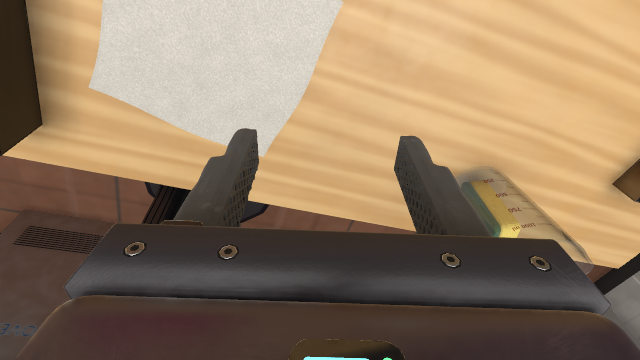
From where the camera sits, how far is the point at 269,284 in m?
0.064

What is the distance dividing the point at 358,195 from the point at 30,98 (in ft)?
1.286

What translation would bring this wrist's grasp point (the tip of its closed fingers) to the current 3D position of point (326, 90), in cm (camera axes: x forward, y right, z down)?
(19.3, 0.3, -8.5)

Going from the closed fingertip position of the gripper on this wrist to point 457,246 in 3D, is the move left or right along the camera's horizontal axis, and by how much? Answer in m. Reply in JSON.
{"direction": "right", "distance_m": 0.029}

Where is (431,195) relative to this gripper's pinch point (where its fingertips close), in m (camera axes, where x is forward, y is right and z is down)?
(-0.047, 0.037, 0.021)

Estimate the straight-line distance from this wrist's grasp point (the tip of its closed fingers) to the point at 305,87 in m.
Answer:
0.208

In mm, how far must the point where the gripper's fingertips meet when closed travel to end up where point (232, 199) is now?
66

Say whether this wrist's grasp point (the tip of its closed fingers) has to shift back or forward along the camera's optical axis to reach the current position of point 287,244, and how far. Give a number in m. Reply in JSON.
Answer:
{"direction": "back", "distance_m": 0.089}

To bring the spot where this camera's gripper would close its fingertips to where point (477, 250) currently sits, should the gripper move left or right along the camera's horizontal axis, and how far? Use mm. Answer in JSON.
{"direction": "right", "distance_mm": 33}

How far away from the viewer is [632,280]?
6.980 ft

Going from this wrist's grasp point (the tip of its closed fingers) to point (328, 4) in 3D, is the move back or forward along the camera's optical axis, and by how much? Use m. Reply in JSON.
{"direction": "forward", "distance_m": 0.140}

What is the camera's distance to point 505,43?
33.8 cm

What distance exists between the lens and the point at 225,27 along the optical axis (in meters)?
0.309

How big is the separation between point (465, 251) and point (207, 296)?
0.058 metres

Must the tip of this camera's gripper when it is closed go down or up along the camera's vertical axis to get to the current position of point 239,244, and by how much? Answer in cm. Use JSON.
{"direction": "down", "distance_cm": 3.1}

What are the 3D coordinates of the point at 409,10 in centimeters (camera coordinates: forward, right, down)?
(31.2, 8.8, -16.8)

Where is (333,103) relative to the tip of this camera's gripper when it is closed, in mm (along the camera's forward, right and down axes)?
(204, 12, -73)

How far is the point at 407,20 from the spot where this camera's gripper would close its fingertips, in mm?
228

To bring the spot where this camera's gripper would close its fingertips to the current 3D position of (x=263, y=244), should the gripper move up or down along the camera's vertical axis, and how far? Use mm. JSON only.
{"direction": "down", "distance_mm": 31}

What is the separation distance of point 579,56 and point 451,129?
0.497ft
